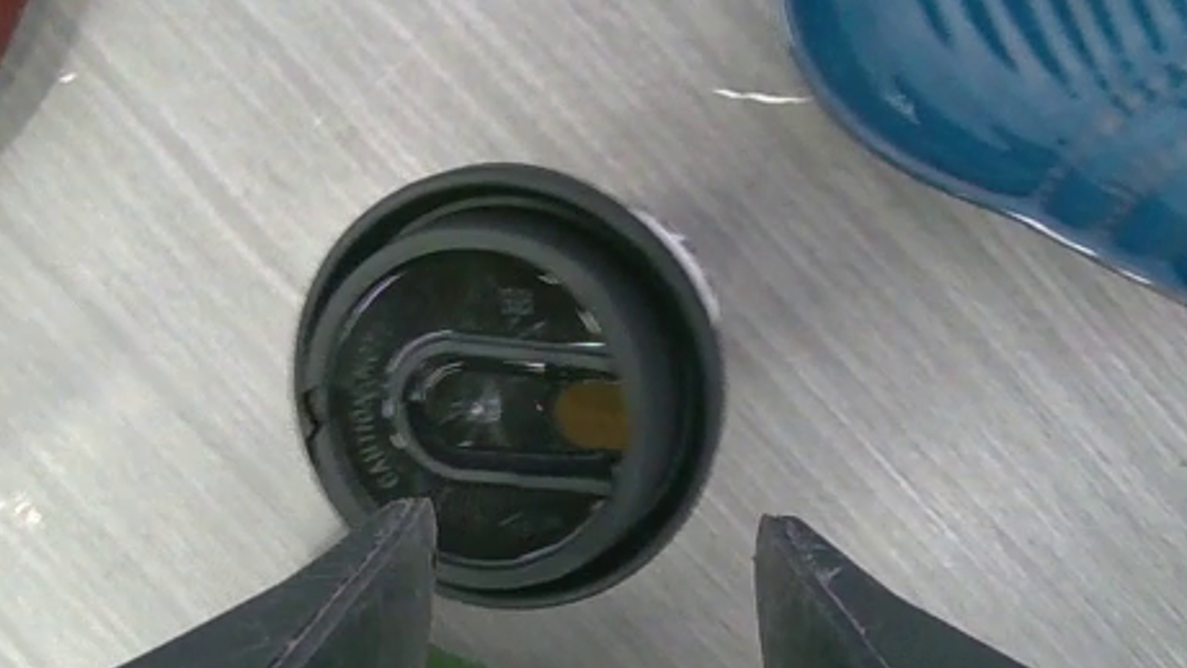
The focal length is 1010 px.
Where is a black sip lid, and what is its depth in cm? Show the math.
Pixel: (512, 352)
Edge pixels: (509, 166), (509, 604)
Size in the image = 604 - 166 = 438 px
Real size: about 8.5 cm
Distance from the camera = focal length * real size / size in the image = 1010 * 8.5 / 438 = 19.6 cm
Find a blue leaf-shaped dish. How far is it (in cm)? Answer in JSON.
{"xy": [1126, 16], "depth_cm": 23.9}
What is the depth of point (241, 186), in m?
0.319
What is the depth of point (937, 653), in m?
0.088
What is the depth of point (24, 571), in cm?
37.7
